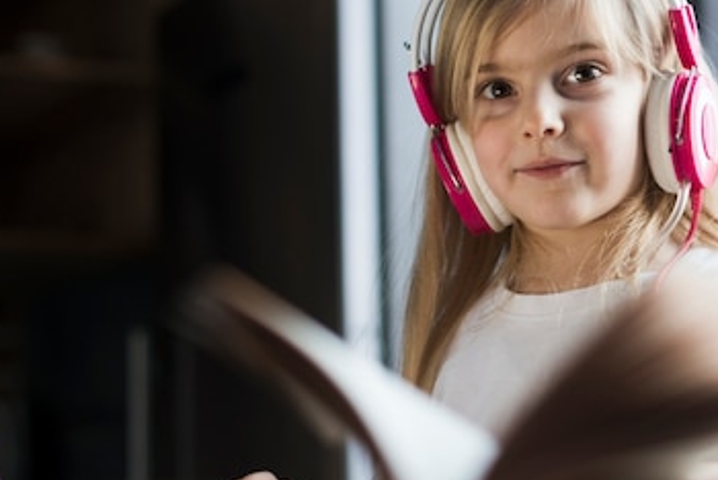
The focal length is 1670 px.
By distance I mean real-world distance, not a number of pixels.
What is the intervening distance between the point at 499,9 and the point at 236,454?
1433mm

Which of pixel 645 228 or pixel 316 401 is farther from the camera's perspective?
pixel 645 228

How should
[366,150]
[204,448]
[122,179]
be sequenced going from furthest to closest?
[122,179], [204,448], [366,150]

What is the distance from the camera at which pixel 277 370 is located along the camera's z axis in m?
0.47

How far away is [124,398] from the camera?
286 cm

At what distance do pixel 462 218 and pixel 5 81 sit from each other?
69.3 inches

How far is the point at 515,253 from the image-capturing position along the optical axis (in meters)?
0.97

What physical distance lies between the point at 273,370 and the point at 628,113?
1.53 ft

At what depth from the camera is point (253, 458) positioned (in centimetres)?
218

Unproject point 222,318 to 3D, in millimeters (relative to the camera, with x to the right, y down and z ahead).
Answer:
(-37, 22, 459)

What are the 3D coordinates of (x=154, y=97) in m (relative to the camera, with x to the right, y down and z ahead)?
(-0.33, -0.23, 2.74)

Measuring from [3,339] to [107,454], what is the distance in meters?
0.39

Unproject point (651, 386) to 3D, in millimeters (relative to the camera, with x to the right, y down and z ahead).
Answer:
(75, 38, 426)

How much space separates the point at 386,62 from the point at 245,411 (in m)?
0.53

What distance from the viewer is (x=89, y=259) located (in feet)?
9.14

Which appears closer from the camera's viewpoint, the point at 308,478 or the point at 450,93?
the point at 450,93

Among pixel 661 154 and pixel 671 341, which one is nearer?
pixel 671 341

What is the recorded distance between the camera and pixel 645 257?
0.88 metres

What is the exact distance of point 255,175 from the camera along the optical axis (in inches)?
86.7

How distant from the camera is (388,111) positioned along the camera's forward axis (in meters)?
2.00

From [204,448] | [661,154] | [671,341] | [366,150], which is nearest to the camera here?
[671,341]

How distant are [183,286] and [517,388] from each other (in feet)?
5.29

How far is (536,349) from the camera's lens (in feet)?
2.93
